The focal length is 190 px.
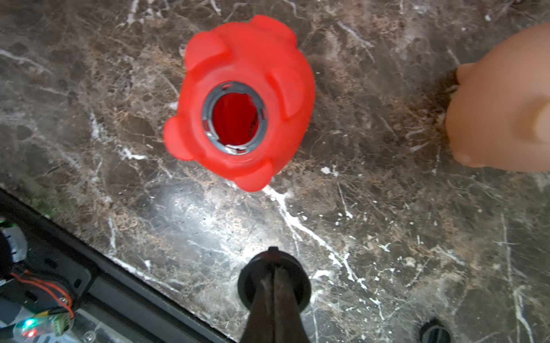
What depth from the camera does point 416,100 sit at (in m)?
0.226

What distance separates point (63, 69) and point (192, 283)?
267mm

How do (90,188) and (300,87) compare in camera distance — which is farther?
(90,188)

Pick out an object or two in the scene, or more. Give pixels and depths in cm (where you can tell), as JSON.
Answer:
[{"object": "red piggy bank", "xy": [247, 53], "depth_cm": 11.8}, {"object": "black plug", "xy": [253, 282]}]

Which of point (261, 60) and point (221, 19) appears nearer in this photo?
point (261, 60)

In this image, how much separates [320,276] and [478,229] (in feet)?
0.653

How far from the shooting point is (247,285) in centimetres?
9.6

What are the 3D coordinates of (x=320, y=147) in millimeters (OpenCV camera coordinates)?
(54, -25, 224)

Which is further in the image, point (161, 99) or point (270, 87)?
point (161, 99)

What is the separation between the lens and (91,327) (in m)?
0.219

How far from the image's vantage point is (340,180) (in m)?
0.226

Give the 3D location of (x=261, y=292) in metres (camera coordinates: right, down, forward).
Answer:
(-0.005, 0.045, 0.076)

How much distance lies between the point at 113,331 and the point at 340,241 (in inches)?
10.95

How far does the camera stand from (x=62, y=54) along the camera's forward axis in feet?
0.696

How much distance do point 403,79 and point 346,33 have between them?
84mm

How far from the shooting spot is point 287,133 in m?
0.127

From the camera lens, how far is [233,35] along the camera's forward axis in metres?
0.120

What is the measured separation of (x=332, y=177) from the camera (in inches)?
8.87
